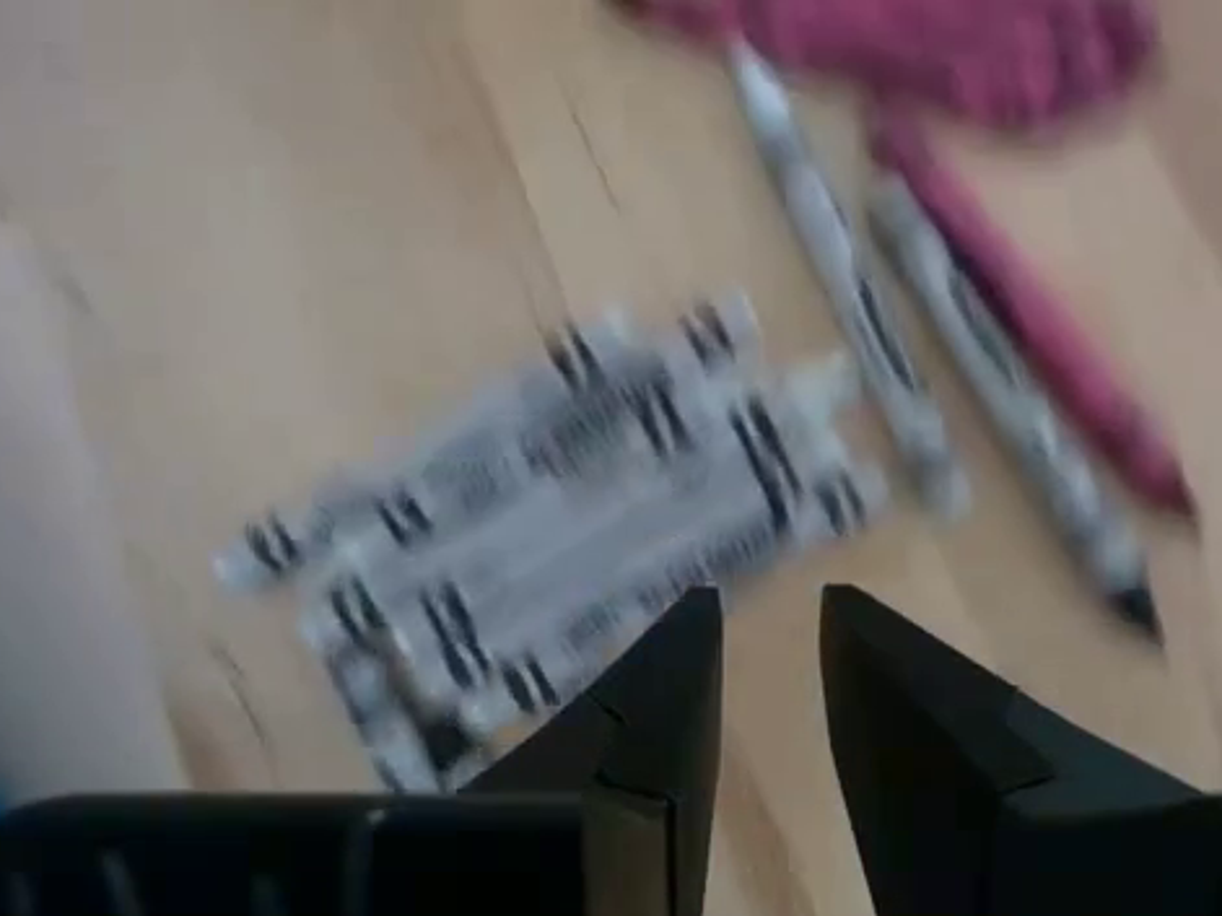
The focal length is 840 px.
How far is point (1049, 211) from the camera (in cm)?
15.6
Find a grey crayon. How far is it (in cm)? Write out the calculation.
Position in the image: (1101, 541)
Endpoints: (874, 187), (1156, 626)
Span in pixels = sqrt((1156 - 874)^2 + (626 - 187)^2) = 522 px
Real span: about 9.4 cm
Depth = focal length * real span / span in pixels = 840 * 9.4 / 522 = 15.1 cm
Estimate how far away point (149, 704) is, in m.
0.15
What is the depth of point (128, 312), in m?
0.16
